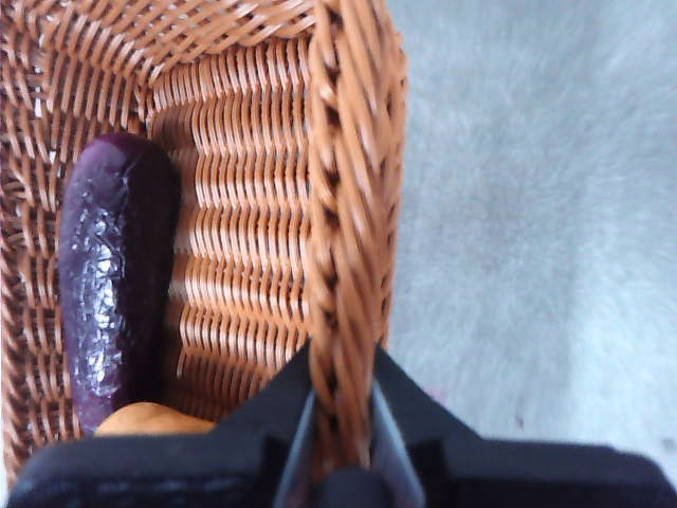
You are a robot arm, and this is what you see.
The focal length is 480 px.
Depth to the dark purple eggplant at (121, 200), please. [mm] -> Around 178 millimeters.
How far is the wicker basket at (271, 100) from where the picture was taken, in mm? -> It's about 180 millimeters away.
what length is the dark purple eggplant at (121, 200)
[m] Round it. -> Around 0.11 meters long.
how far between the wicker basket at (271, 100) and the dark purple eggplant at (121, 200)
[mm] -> They're about 67 millimeters apart.
